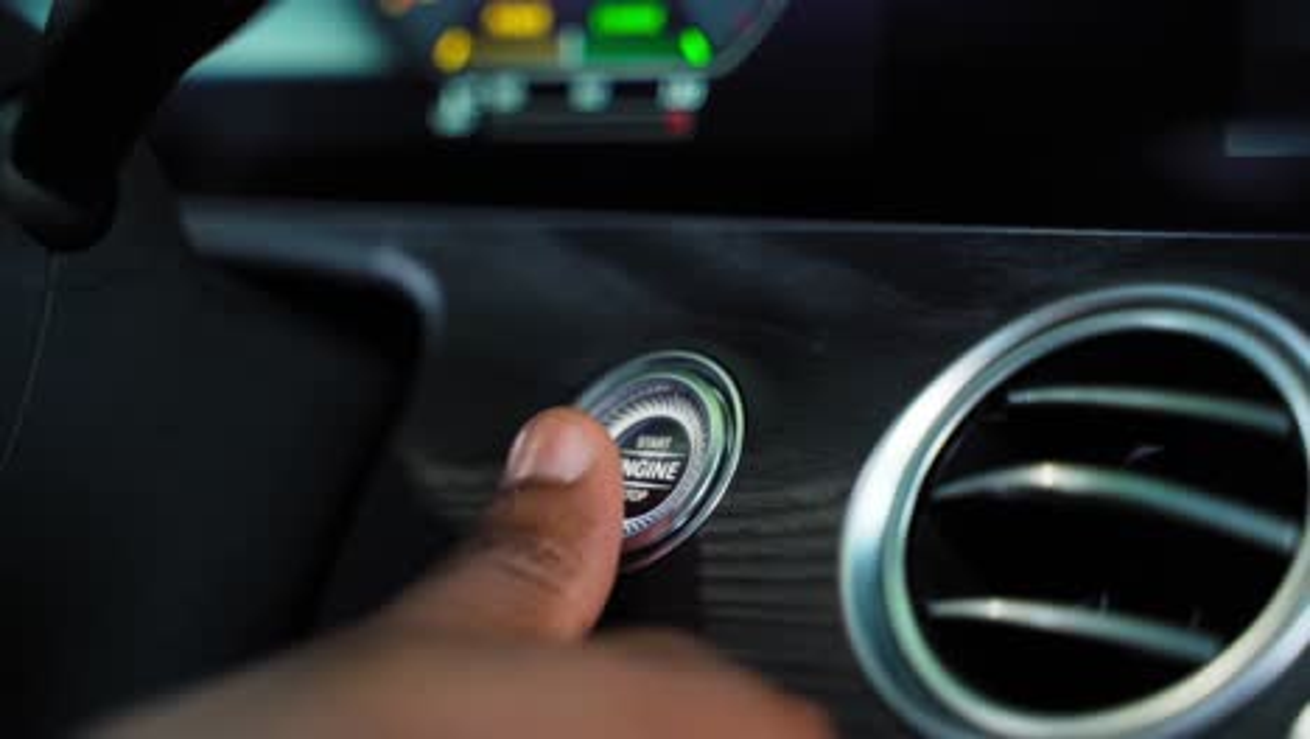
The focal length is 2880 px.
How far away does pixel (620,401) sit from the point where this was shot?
521 millimetres
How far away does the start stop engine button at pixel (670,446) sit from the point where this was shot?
501 millimetres
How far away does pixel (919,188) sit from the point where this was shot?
525 millimetres
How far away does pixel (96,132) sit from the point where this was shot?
491 millimetres
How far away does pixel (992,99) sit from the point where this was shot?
526 millimetres
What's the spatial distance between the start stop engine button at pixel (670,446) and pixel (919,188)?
69 millimetres
